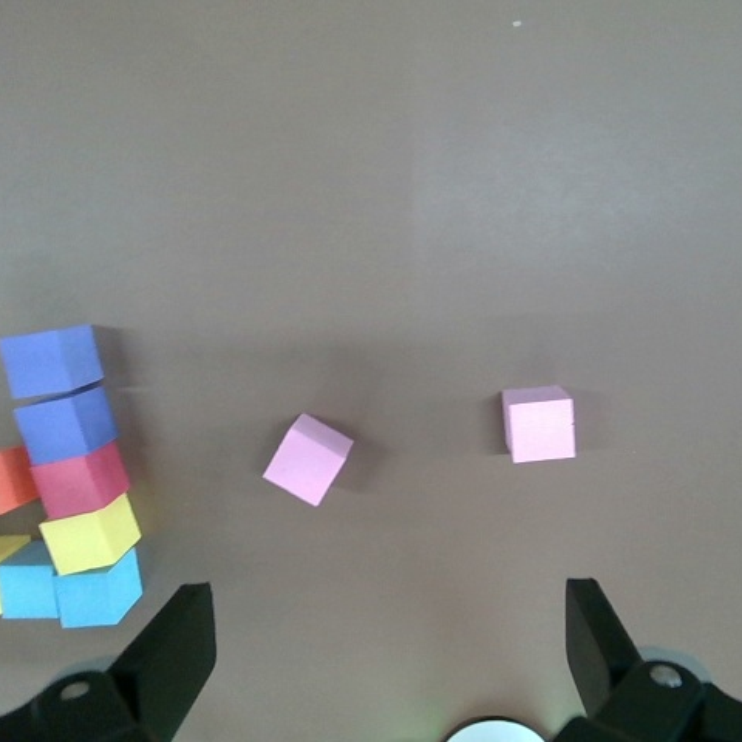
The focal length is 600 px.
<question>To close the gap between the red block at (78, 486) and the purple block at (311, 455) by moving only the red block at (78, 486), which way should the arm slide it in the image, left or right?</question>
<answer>Right.</answer>
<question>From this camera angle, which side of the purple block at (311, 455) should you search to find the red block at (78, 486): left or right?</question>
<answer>Left.</answer>
